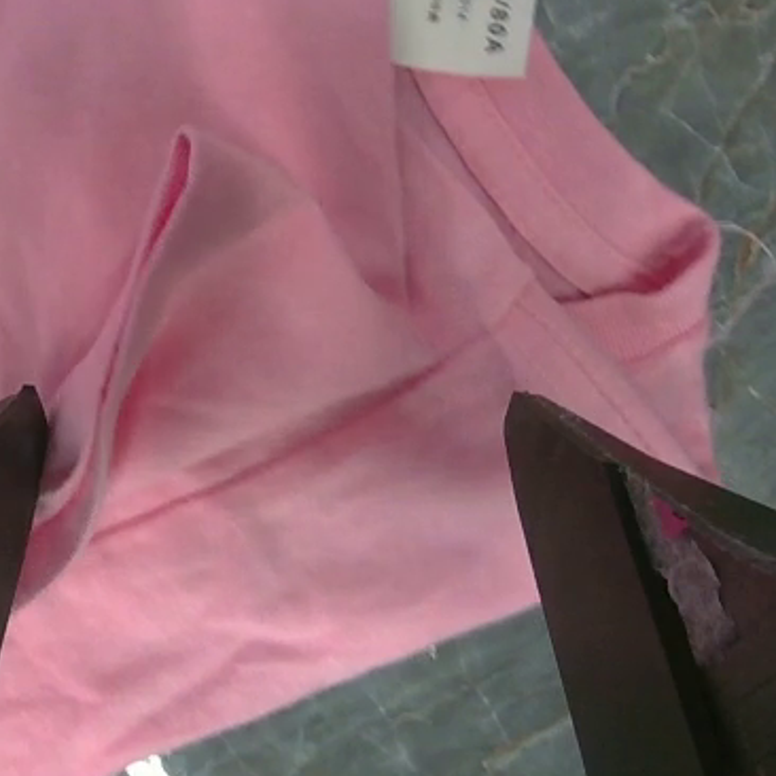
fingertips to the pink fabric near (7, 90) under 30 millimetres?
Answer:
no
